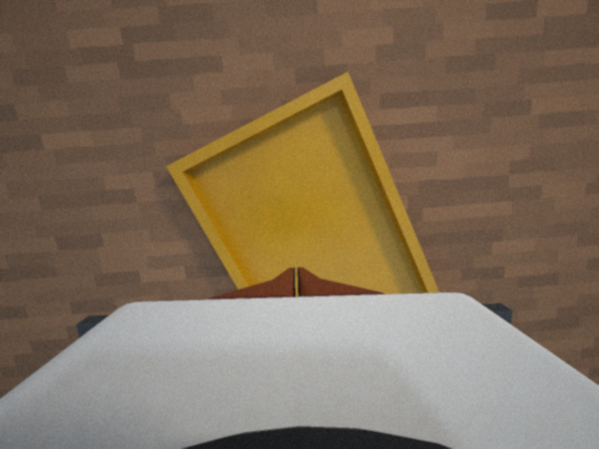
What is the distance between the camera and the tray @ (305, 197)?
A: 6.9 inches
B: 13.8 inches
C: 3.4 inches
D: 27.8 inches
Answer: A
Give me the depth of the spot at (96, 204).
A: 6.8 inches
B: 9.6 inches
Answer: A
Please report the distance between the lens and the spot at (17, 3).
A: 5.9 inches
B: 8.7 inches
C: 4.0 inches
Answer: A
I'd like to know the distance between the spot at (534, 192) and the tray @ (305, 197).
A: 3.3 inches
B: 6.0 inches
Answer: B
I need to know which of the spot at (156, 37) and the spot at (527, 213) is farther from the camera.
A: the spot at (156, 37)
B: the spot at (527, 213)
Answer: B
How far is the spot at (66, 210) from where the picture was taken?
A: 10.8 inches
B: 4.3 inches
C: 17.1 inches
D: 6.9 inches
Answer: D
